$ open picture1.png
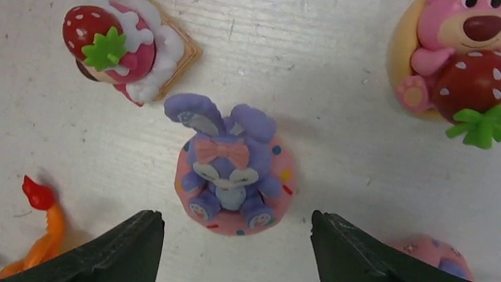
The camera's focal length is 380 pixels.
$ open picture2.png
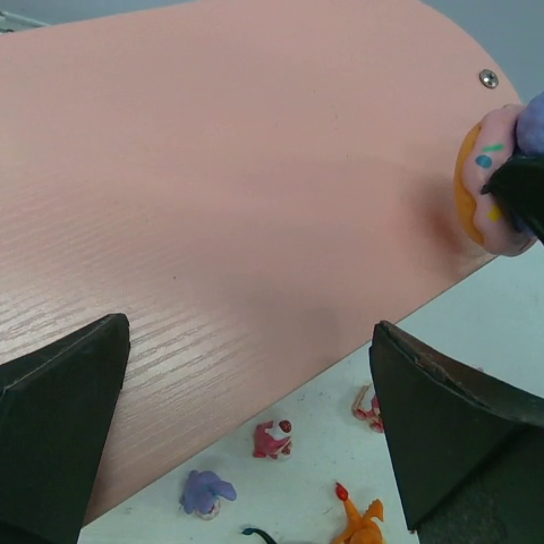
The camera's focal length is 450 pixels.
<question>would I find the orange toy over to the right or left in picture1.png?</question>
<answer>Left</answer>
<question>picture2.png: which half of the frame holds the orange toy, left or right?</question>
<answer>Right</answer>
